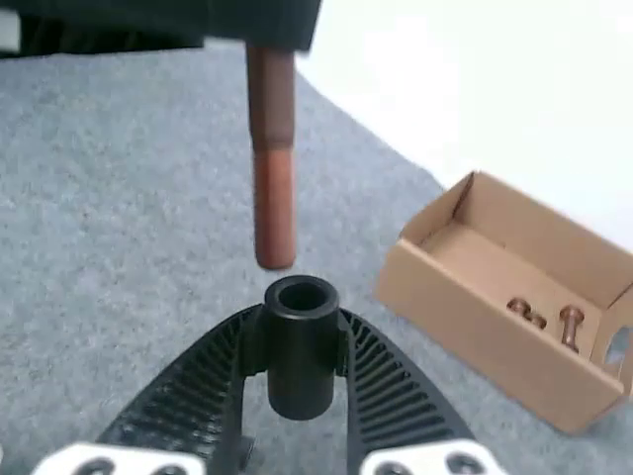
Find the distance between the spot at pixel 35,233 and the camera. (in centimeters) 35.5 centimeters
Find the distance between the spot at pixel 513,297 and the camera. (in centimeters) 44.1 centimeters
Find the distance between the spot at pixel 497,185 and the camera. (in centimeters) 47.4 centimeters
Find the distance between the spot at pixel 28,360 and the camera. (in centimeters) 28.1 centimeters
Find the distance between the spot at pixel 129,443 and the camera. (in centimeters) 7.6 centimeters
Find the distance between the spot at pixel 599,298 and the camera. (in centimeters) 45.7 centimeters
